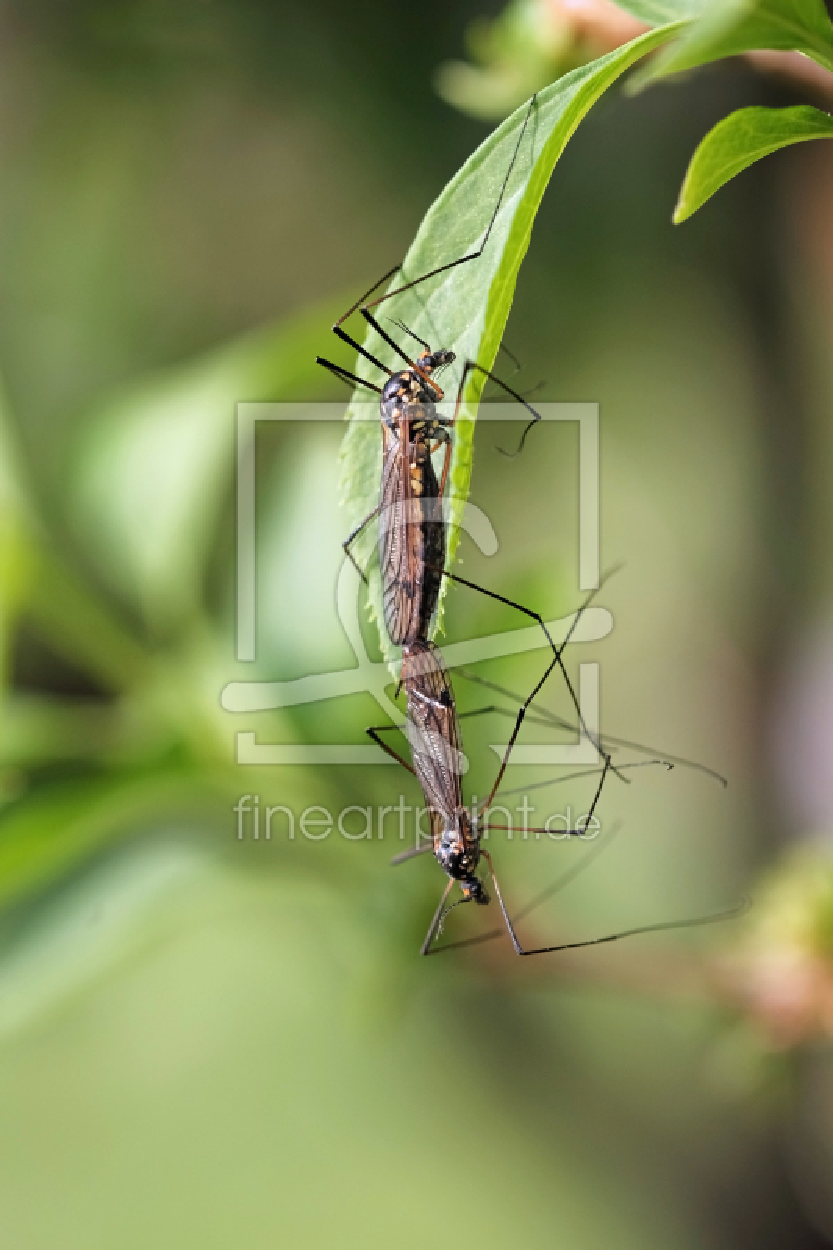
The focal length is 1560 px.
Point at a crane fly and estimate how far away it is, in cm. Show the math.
Position in the image: (414, 452)
Endpoints: (396, 644), (532, 100)
Apparent span = √((532 − 396)² + (644 − 100)²) = 561 px
Physical span ≈ 3.0 cm
Distance = focal length × physical span / apparent span = 1560 × 3.0 / 561 = 8.3 cm
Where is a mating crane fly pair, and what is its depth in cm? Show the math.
Position in the image: (418, 597)
Endpoints: (393, 272), (524, 953)
Apparent span = √((524 − 393)² + (953 − 272)²) = 693 px
Physical span ≈ 3.8 cm
Distance = focal length × physical span / apparent span = 1560 × 3.8 / 693 = 8.6 cm
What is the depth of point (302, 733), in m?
0.099
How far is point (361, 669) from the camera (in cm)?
10.0
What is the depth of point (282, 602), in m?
0.106
